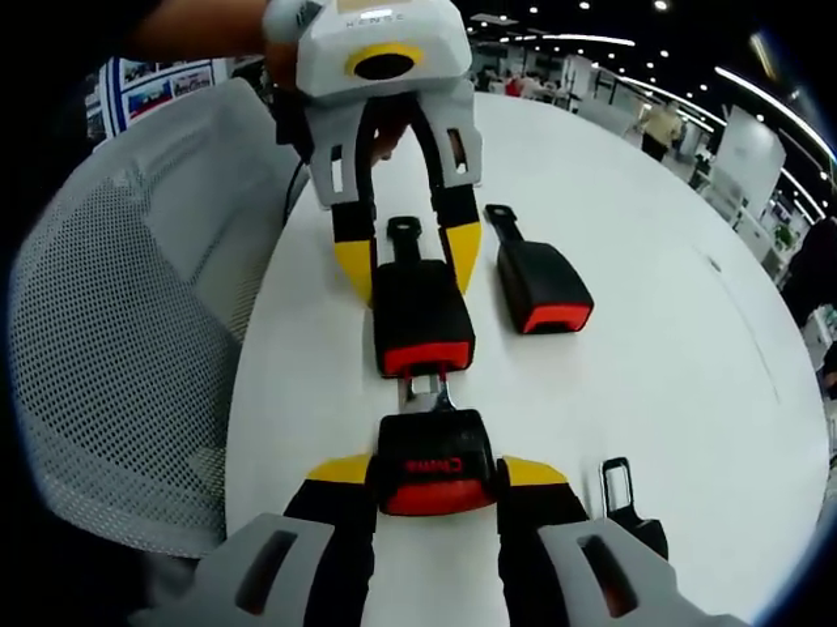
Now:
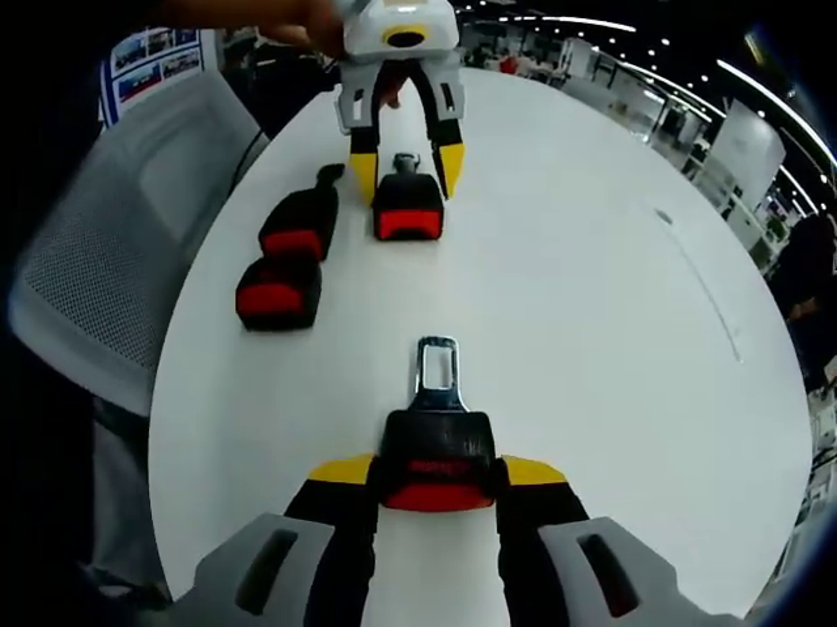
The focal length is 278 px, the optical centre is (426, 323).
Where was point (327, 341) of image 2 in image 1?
hidden
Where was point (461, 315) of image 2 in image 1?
[607, 418]
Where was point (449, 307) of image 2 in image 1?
[596, 411]
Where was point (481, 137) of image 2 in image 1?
[550, 183]
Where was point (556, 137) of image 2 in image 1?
[607, 179]
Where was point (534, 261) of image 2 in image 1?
[645, 344]
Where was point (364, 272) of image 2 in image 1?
[507, 376]
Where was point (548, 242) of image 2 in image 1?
[649, 318]
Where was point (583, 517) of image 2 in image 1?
on the gripper
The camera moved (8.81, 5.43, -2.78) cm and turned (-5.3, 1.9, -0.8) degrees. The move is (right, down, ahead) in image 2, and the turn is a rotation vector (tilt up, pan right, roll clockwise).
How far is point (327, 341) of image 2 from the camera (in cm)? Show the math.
Same point in image 1: hidden, so can't triangulate
Depth ≈ 16.4 cm
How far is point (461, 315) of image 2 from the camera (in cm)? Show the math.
Same point in image 1: (607, 418)
Lens distortion: too large to triangulate
Depth ≈ 18.0 cm
